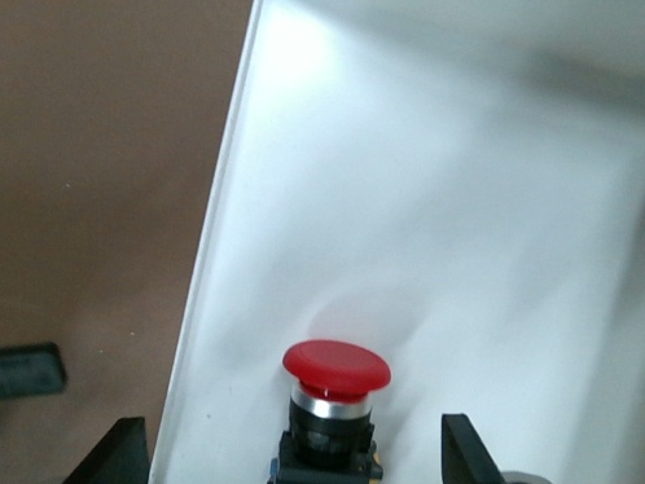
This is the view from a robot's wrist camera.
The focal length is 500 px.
How far away does point <345, 148> sit from the point where this was shot?
Looks like 7.5 inches.

Q: distance between point <566, 99> and the button at <332, 436>?
Looks like 6.0 inches.

whats closer to the camera the button at <332, 436> or point <394, 334>
The button at <332, 436> is nearer.

From this vantage point, how far off is point <587, 352>?
Roughly 8.1 inches from the viewpoint.

If I drew a straight line from point <0, 157> to point <345, 148>, how long would it be?
Around 10.4 inches.

Between point <0, 157> and point <346, 251>, which is further from where the shot was taken?
My answer is point <0, 157>.

Tell me the distance from the viewpoint to point <145, 176>.
Around 13.3 inches.

Tell me how far into the scene point <566, 99> sits, measured from the camera.
Somewhere near 7.6 inches.

